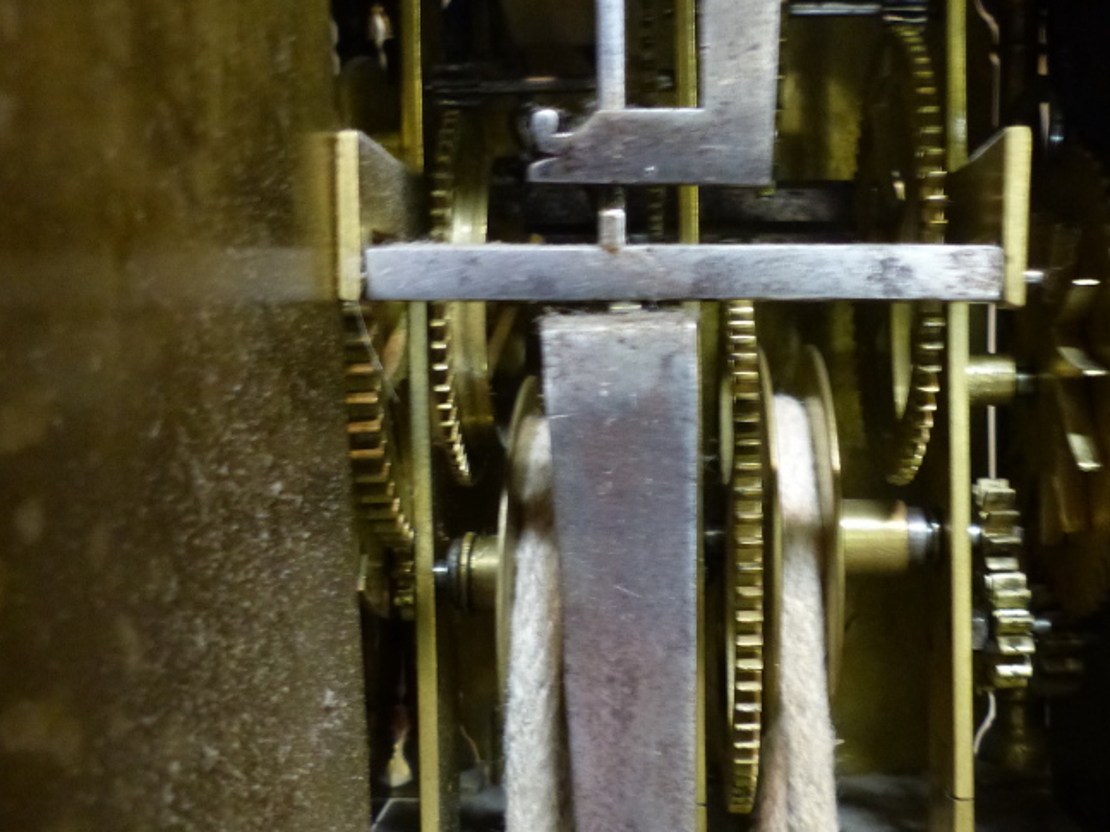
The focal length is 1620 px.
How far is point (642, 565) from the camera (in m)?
0.182
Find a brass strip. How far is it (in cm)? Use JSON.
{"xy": [692, 234], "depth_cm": 20.7}
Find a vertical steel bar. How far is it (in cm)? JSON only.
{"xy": [628, 666], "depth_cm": 18.4}
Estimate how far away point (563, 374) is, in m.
0.179
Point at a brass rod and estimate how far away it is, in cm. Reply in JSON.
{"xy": [421, 422], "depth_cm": 21.9}
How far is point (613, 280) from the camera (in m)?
0.179
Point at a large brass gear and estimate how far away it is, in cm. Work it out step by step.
Pixel: (743, 542)
Edge pixels: (743, 299), (748, 810)
Size in pixels = sqrt((748 - 743)**2 + (810 - 299)**2) = 511 px
True size ~ 6.5 cm
Depth = focal length * true size / size in pixels = 1620 * 6.5 / 511 = 20.6 cm
